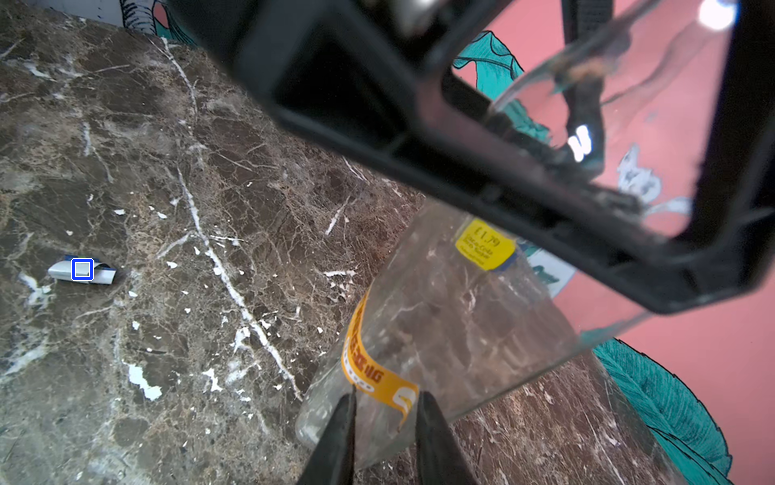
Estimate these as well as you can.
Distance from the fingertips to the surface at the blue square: 250 mm.
